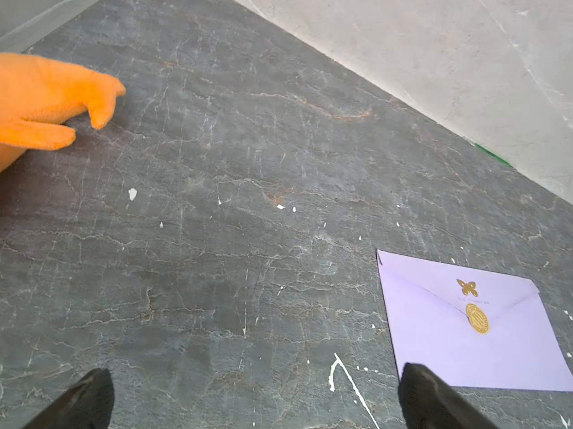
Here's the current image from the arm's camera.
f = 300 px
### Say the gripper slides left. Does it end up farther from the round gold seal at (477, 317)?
Yes

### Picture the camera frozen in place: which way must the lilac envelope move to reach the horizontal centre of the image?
left

